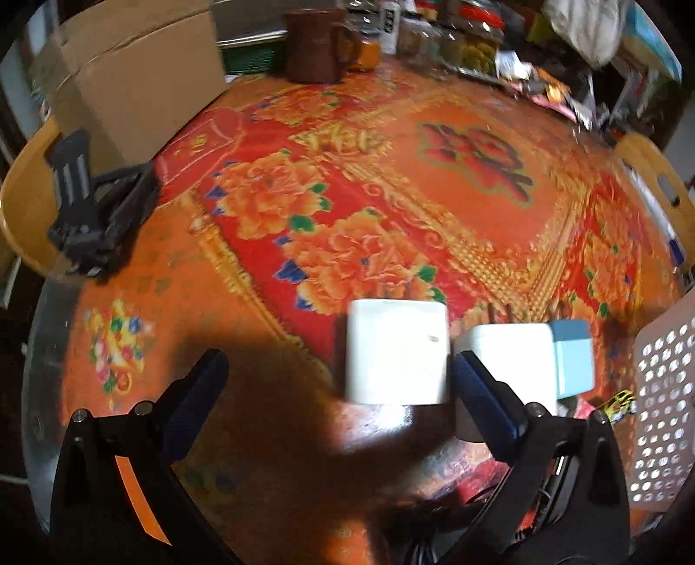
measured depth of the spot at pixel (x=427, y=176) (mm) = 210
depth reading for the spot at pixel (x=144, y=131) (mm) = 198
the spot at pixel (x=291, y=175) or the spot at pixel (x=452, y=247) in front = spot at pixel (x=452, y=247)
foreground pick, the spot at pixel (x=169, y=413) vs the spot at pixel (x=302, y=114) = spot at pixel (x=169, y=413)
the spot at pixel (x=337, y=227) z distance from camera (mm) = 182
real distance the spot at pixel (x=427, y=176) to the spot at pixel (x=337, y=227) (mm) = 96
